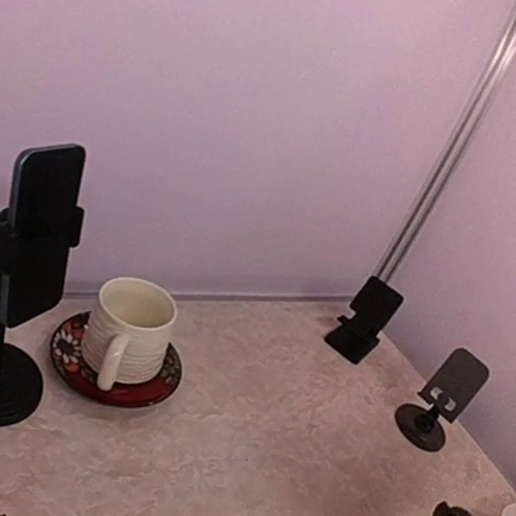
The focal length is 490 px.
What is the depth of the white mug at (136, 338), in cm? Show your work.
Actual size ≈ 9.0 cm
Edges: (88, 324), (166, 347)
Apparent size = √((166 − 88)² + (347 − 324)²) = 81 px
Distance = focal length × actual size ÷ apparent size = 490 × 9.0 ÷ 81 = 54.4 cm
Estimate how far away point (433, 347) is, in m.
0.899
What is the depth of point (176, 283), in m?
0.769
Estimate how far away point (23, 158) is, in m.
0.307
